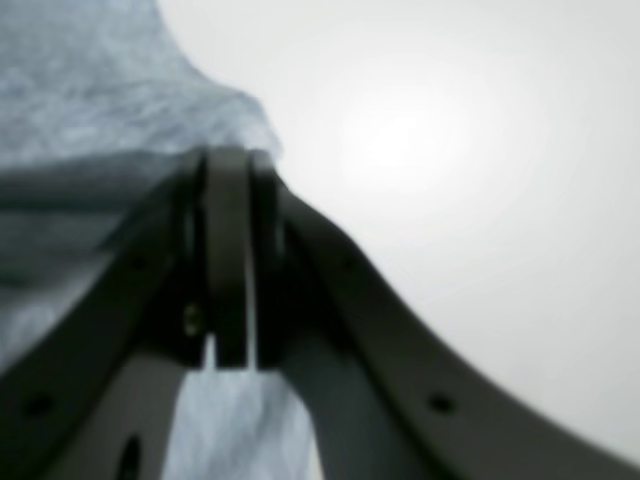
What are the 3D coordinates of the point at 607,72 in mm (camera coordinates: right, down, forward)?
(139, -83, 272)

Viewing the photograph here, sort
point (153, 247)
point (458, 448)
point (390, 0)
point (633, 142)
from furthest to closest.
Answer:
point (633, 142) > point (390, 0) > point (153, 247) > point (458, 448)

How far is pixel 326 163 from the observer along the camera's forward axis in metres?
0.202

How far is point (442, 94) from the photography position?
0.225 meters

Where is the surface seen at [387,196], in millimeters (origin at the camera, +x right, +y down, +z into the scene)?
(27, -18, 219)

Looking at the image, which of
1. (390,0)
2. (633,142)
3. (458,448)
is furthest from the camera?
(633,142)

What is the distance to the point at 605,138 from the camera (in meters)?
0.279

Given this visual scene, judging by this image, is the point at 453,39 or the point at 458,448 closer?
the point at 458,448

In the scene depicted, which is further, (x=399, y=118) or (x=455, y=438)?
(x=399, y=118)

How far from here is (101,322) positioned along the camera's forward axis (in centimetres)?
6.8

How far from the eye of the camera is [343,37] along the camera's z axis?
0.197 metres

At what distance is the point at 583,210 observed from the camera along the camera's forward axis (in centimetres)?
28.0

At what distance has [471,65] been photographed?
230 mm

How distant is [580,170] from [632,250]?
62 mm

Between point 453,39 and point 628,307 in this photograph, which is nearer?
point 453,39

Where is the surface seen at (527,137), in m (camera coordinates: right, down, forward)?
(0.094, -0.048, 0.253)

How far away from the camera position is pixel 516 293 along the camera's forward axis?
0.266 metres

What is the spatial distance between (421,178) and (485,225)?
0.044m

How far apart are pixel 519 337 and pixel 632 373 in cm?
9.5

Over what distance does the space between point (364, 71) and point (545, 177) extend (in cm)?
11.2

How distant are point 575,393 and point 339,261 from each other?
0.857 feet

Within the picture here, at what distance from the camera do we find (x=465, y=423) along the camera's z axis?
5.8 cm

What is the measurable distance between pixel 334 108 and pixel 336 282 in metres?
0.132
